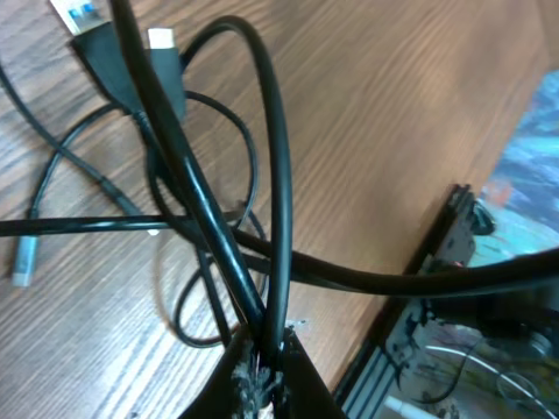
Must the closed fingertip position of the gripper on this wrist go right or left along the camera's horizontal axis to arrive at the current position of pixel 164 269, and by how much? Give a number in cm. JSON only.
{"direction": "left", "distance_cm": 7.8}

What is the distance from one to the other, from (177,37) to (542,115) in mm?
840

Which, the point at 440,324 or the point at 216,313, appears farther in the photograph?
the point at 440,324

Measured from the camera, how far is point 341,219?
37.6 cm

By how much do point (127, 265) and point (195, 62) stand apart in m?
0.151

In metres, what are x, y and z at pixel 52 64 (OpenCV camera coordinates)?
(-0.132, -0.084, 0.216)

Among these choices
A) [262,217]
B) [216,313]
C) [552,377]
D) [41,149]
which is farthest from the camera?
[552,377]

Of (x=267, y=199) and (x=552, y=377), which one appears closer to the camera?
(x=267, y=199)

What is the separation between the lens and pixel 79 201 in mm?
229

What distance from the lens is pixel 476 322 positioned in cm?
35.3

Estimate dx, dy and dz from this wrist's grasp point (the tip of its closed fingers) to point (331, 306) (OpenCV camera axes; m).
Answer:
(0.054, 0.062, 0.278)

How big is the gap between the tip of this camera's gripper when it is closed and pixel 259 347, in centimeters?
1.2

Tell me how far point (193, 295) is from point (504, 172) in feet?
3.084

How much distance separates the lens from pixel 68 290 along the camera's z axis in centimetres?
22.7

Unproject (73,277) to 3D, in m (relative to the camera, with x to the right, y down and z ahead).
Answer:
(-0.126, 0.042, 0.229)

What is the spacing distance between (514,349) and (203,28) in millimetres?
374

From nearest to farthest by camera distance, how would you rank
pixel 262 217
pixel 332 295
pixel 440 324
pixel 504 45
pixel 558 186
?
1. pixel 262 217
2. pixel 332 295
3. pixel 440 324
4. pixel 504 45
5. pixel 558 186

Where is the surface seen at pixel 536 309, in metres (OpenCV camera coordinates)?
(0.213, 0.083, 0.315)

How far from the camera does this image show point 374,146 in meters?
0.401

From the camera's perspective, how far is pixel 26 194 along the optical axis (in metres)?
0.211

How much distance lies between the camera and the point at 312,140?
346mm

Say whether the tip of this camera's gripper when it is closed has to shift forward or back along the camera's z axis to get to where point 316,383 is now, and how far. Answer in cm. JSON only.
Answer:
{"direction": "back", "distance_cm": 3.1}

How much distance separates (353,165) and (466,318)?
0.186 meters

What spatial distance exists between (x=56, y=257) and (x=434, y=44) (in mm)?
464

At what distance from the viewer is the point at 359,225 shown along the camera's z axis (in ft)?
1.291

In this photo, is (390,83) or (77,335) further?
(390,83)

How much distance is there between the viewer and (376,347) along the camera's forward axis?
0.394 metres
